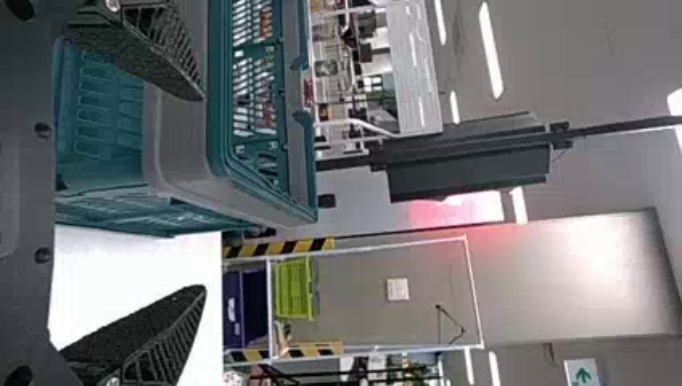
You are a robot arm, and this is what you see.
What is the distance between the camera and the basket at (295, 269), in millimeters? Close to 1935 mm.
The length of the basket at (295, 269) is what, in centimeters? Probably 29.8 cm.
